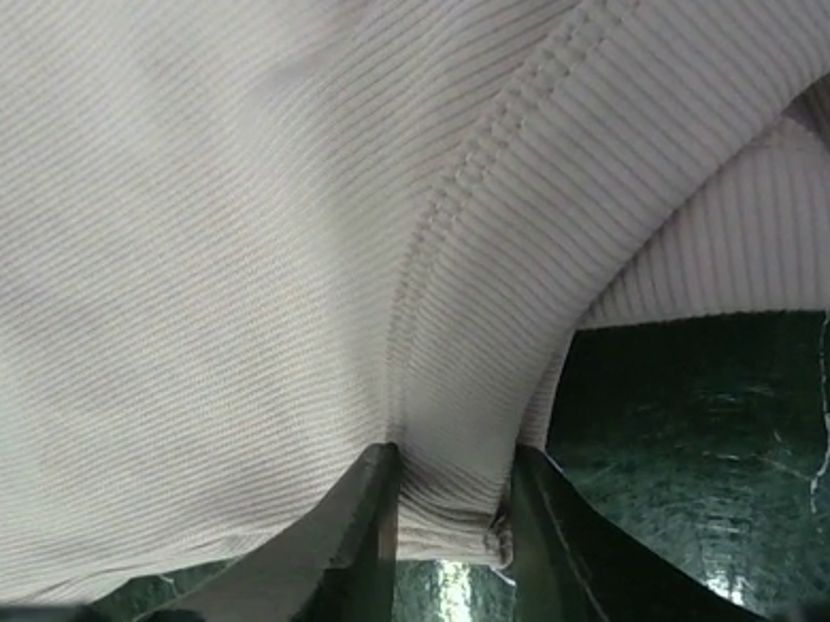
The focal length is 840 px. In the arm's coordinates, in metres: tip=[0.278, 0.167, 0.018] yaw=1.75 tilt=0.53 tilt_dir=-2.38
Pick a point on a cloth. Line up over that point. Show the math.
Cloth: at (213, 167)
Going straight down, the gripper lands at: (451, 467)
Error right in the picture ≈ -0.045 m
Error up in the picture ≈ 0.050 m
Picture right, in the arm's axes = (cos(yaw), sin(yaw)) = (cos(1.75), sin(1.75)) = (-0.178, 0.984)
Picture up, in the arm's axes = (-sin(yaw), cos(yaw)) = (-0.984, -0.178)
Move = error right × picture right + error up × picture up = -0.045 × (-0.178, 0.984) + 0.050 × (-0.984, -0.178) = (-0.041, -0.053) m
Target = tip + move = (0.278, 0.167) + (-0.041, -0.053) = (0.237, 0.114) m
Length of the move = √((-0.041)² + (-0.053)²) = 0.067 m
Lined up to begin with (within 0.02 m)? 0.067 ≥ 0.02, so no
